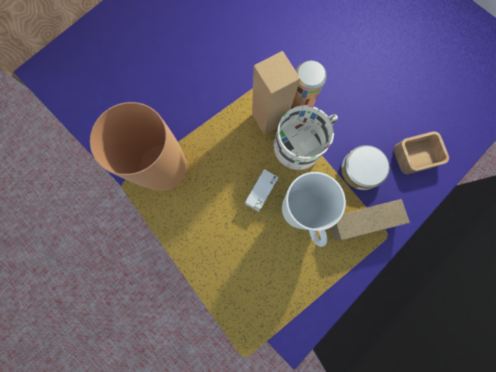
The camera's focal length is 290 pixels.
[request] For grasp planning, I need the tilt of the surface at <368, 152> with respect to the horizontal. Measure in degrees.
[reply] 0
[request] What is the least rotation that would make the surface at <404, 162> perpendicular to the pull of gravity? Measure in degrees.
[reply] 89
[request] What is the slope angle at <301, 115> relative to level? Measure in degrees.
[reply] 90
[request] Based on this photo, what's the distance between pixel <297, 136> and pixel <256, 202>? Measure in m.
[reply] 0.166
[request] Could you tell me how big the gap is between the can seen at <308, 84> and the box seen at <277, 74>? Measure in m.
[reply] 0.016
